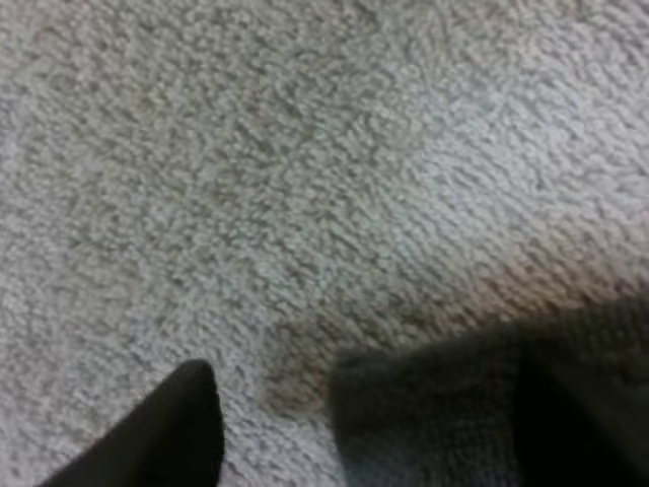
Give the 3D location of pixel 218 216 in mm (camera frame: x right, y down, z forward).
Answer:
(-21, -7, 111)

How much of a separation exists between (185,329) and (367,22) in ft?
0.209

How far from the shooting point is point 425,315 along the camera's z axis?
0.359ft

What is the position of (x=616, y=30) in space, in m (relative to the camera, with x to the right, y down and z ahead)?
(0.042, -0.034, 0.095)

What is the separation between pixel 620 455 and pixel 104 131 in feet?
0.312

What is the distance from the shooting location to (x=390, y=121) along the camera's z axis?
0.103 meters

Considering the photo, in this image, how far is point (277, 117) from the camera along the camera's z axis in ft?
0.346

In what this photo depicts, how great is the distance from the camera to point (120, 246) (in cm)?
11.5

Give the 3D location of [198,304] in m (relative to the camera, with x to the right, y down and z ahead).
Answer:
(-0.026, 0.009, 0.116)

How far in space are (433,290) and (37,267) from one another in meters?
0.075

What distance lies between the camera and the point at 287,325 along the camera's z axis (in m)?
0.114

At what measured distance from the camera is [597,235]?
0.102 m

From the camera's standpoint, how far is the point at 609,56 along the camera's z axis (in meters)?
0.095

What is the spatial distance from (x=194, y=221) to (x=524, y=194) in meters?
0.058

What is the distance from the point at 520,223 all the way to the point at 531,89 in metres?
0.021

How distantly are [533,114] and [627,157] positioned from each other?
0.64 inches

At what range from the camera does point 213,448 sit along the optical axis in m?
0.099

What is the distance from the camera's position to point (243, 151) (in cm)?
10.8
